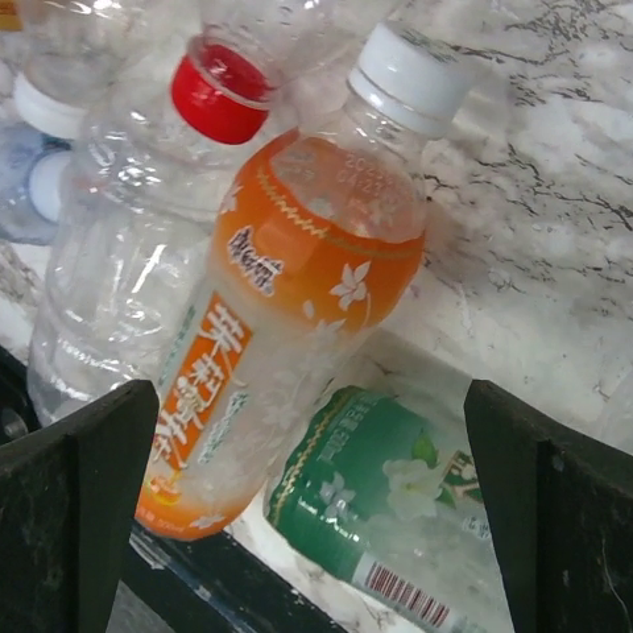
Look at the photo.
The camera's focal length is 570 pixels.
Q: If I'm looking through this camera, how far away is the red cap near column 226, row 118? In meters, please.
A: 0.179
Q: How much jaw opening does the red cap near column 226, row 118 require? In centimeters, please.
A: 3.0
